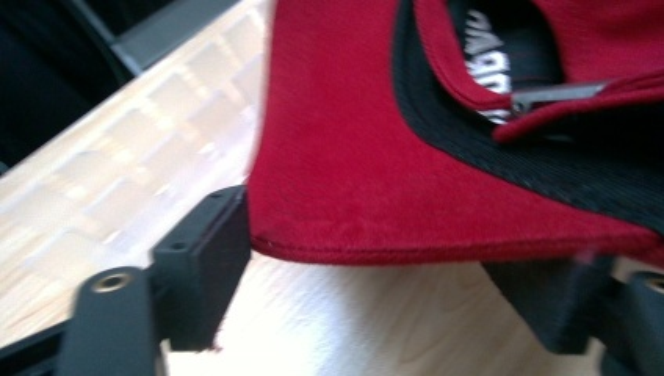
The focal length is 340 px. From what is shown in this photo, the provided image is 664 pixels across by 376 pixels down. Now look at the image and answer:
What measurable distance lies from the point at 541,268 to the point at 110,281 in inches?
3.71

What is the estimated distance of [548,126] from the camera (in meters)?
0.105

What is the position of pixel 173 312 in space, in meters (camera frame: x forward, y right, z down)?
(0.070, -0.033, 0.026)

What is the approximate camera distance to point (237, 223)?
0.293 feet

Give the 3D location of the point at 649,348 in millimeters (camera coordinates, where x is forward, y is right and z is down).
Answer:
(55, 51, 26)

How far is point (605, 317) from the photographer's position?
0.069 meters

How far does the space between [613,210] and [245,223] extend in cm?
9.0

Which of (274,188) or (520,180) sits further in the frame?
(274,188)

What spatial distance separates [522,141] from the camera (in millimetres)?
113

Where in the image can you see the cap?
(376, 157)

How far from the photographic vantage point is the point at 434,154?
0.414ft

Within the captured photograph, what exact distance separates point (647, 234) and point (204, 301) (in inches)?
3.70

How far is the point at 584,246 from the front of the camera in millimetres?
72

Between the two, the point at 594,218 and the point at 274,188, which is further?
the point at 274,188

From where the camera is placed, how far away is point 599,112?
0.312ft

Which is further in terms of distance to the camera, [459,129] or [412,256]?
[459,129]

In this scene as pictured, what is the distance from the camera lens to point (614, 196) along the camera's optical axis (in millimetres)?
81

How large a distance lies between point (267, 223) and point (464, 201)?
0.062m
